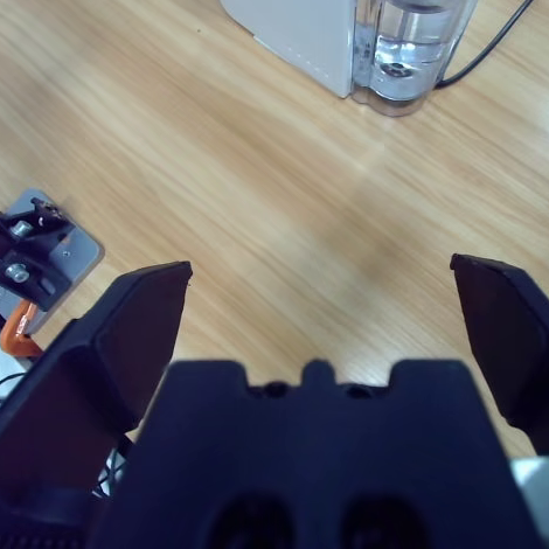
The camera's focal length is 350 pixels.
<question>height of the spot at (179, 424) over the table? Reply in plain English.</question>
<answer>Its height is 26.9 centimetres.</answer>
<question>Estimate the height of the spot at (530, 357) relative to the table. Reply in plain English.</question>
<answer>Its height is 23.8 centimetres.</answer>
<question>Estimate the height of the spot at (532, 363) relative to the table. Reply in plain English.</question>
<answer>It's 23.9 centimetres up.</answer>
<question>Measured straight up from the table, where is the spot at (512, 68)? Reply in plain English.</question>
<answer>Its height is 0.0 centimetres.</answer>
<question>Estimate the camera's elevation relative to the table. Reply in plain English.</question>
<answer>It's 32.3 centimetres up.</answer>
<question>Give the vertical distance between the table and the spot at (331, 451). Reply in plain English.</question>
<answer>Its height is 27.1 centimetres.</answer>
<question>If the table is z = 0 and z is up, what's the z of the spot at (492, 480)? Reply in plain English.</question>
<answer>It's 27.3 centimetres up.</answer>
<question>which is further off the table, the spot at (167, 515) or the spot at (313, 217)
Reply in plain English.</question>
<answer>It's the spot at (167, 515).</answer>
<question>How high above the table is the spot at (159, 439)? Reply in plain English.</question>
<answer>It's 27.0 centimetres up.</answer>
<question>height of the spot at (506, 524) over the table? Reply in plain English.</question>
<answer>It's 27.7 centimetres up.</answer>
